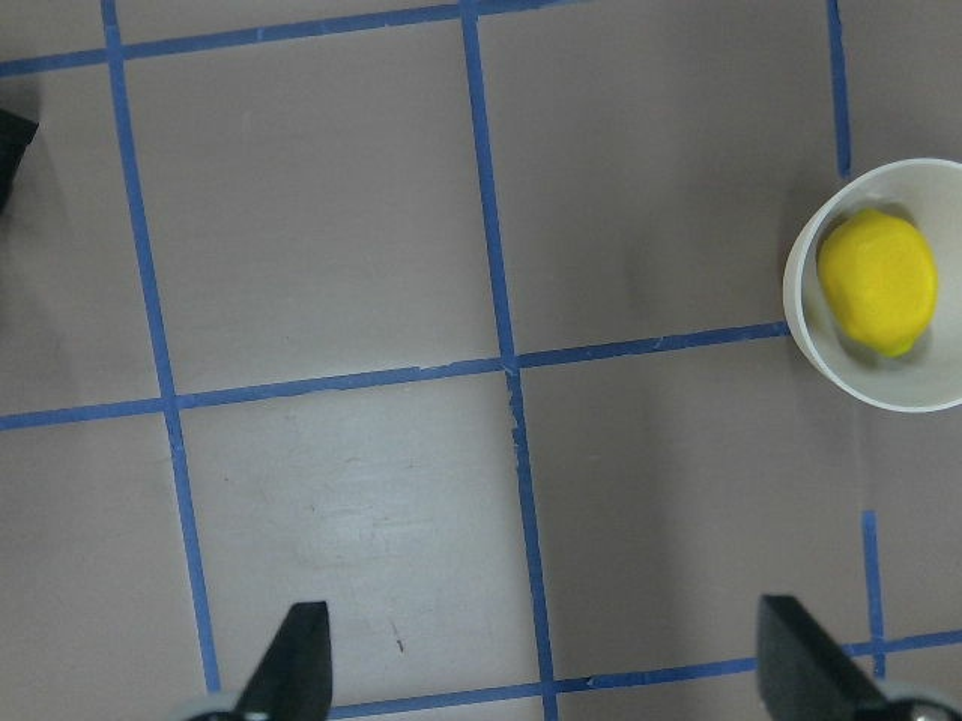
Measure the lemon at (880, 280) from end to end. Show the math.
Actual span ≈ 8.2 cm
Endpoints: (832, 232), (927, 327)
Span in the image = √((927 − 832)² + (327 − 232)²) = 134 px
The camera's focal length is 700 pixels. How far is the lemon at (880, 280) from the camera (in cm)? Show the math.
Depth = focal length × actual span ÷ span in the image = 700 × 8.2 ÷ 134 = 42.8 cm
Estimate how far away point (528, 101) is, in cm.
47.2
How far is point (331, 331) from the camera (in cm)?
48.5
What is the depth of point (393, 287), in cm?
48.2
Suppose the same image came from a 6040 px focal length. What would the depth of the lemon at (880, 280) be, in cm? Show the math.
Depth = focal length × actual span ÷ span in the image = 6040 × 8.2 ÷ 134 = 369.6 cm
